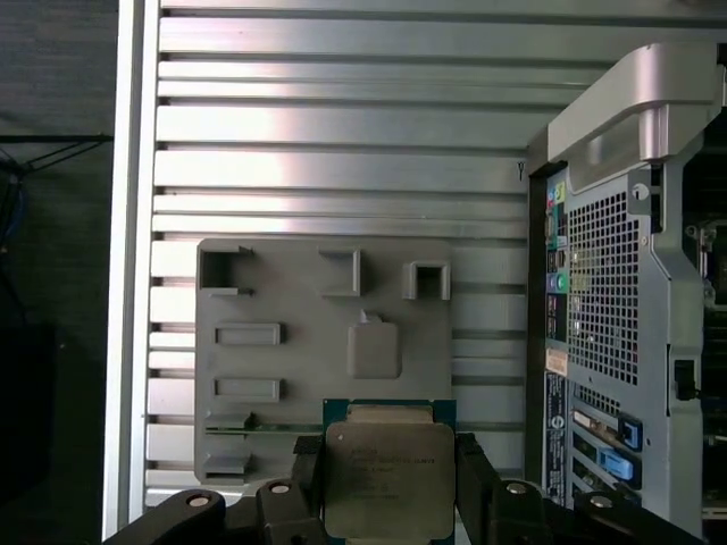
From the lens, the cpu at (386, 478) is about 14.7cm away.
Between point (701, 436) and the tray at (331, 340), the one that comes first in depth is point (701, 436).
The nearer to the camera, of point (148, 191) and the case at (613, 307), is the case at (613, 307).
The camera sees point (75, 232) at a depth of 124.2cm.
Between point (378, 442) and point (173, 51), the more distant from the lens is point (173, 51).
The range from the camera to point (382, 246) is 38.5cm.
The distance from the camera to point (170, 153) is 39.4cm.
